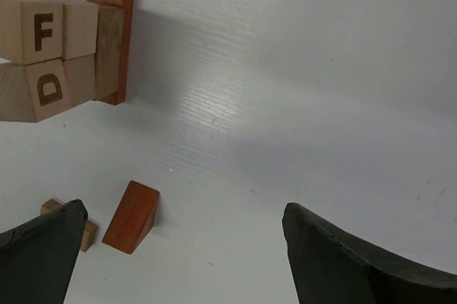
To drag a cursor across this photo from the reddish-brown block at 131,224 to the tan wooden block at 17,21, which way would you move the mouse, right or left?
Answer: left
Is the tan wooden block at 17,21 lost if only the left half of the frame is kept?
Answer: no
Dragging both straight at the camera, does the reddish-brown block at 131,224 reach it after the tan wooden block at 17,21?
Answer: yes
